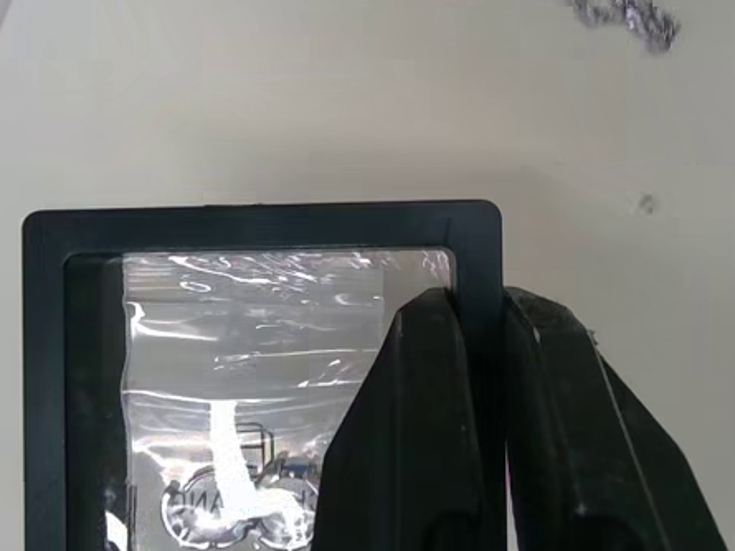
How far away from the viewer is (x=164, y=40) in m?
0.161

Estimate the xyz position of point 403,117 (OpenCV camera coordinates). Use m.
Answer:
(0.008, -0.035, 0.143)

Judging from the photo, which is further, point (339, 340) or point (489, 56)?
point (489, 56)

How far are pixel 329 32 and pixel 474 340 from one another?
0.091 m

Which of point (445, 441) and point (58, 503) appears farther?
point (58, 503)

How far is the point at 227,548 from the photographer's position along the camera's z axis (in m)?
0.102

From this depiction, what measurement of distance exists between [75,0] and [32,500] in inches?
5.08

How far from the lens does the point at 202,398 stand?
0.104 m

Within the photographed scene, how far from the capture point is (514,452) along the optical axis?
0.080 metres

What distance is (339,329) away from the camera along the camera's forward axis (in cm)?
10.2

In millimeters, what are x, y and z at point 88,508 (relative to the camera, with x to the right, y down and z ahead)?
(-41, 34, 100)

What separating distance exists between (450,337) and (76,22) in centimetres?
14.4

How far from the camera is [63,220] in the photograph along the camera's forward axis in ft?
0.312

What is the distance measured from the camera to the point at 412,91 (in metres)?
0.142

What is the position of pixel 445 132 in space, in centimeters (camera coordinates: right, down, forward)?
(1.7, -3.1, 14.0)

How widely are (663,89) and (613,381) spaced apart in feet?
0.265

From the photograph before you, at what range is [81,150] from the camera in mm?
171

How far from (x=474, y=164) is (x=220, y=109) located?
63mm

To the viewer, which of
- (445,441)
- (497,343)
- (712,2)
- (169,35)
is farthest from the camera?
(169,35)

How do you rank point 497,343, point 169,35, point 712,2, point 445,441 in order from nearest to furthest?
point 445,441, point 497,343, point 712,2, point 169,35

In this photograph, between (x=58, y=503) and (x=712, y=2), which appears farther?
(x=712, y=2)

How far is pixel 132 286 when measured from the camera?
10.5 cm
